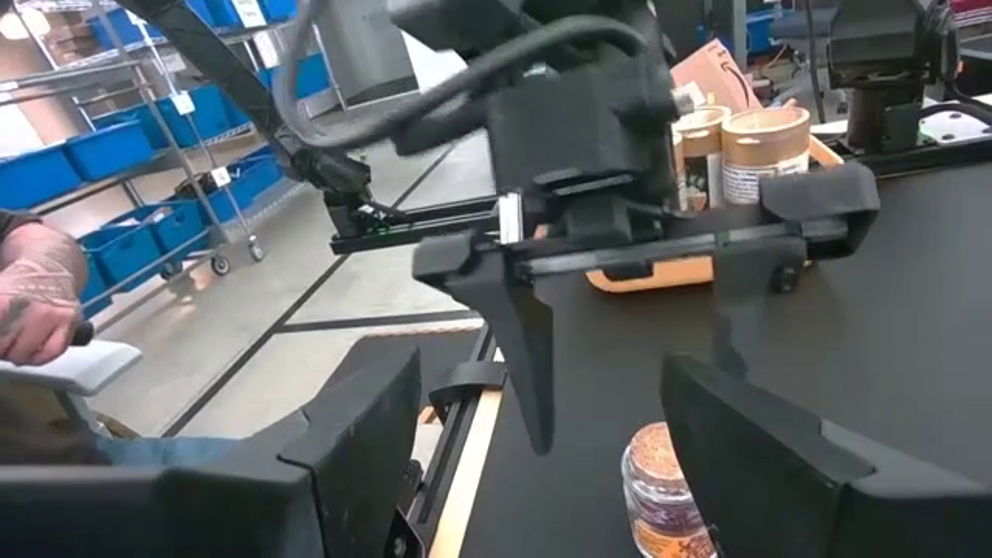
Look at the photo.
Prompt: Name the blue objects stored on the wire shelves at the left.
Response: Blue storage bins.

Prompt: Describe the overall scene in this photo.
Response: Black robotic grippers are positioned over a dark tabletop in a workshop or warehouse-like room. A small corked glass container sits on the table near the closest gripper, and cardboard-colored cylindrical containers stand farther back. On the left, part of a person's arm and hand is visible in front of wire shelves.

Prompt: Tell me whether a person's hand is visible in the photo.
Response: Yes, a hand is visible at the left edge of the photo.

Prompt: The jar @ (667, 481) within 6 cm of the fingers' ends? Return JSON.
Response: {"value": false}

